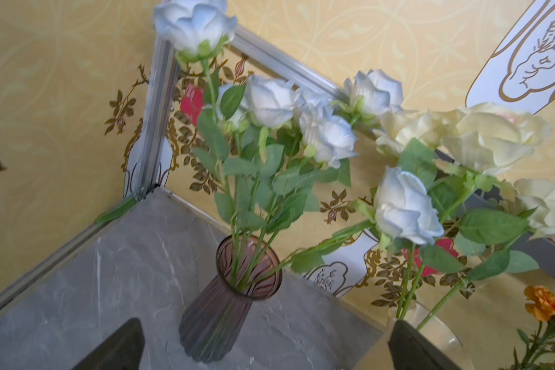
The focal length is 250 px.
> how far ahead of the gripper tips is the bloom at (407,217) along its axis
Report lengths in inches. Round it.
Close to 5 in.
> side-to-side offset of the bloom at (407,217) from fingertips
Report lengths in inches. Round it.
Best guess: 5 in right.
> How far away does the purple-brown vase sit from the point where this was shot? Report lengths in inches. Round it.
15 in, roughly.
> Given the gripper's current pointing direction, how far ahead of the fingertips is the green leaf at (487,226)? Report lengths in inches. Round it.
The green leaf at (487,226) is 6 in ahead.
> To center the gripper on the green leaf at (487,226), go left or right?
Should be right.
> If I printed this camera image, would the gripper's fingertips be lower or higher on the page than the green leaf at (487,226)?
The gripper's fingertips are lower in the camera image.
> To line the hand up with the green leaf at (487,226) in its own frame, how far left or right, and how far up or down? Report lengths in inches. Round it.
Move the gripper 9 in right and 2 in down.
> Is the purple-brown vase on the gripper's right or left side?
Hmm, left.
